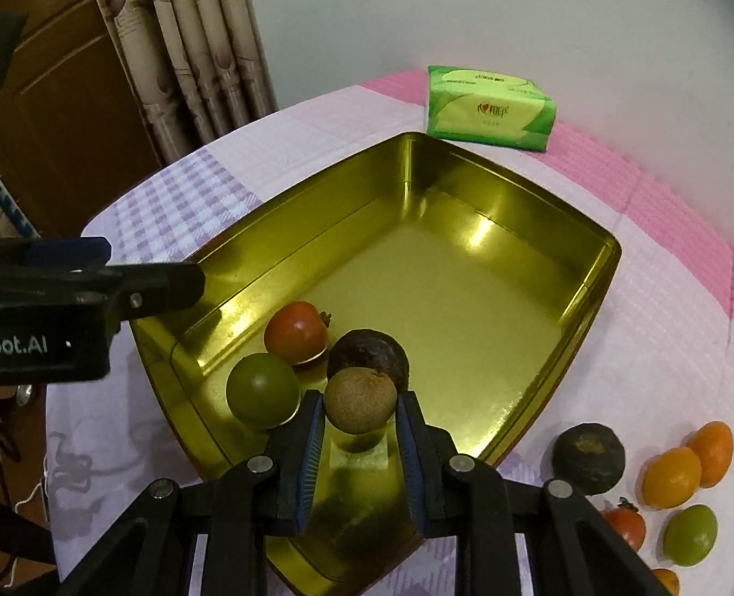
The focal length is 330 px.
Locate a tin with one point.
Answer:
[599, 284]

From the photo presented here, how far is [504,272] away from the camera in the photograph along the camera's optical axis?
0.204 m

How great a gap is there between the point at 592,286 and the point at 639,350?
0.056 m

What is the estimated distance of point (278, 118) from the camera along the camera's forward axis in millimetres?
382

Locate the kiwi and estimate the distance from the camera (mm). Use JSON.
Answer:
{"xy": [360, 400], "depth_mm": 109}

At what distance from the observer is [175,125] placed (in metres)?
0.821

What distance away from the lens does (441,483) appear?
7.2cm

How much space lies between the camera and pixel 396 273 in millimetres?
210

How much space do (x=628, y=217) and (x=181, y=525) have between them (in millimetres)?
369

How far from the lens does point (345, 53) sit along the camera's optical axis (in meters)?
0.598

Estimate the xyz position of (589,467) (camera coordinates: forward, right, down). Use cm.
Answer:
(10.7, 9.8, 7.2)

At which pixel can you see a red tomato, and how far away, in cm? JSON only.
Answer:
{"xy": [297, 334], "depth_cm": 15.8}

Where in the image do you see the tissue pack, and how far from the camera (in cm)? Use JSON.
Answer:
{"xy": [491, 109], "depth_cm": 27.4}

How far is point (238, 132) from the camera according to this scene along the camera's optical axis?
371 millimetres

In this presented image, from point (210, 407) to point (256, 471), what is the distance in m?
0.112

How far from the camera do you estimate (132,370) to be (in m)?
0.181

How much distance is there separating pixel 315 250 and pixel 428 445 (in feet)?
0.542

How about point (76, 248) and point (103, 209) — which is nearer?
point (76, 248)

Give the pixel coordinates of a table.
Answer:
(685, 327)

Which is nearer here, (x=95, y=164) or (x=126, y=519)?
(x=126, y=519)

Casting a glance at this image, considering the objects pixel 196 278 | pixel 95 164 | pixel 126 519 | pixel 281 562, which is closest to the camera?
pixel 126 519

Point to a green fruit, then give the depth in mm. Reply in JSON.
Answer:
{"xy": [263, 390], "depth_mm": 137}

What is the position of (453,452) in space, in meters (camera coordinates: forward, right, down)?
(0.083, 0.024, 0.043)
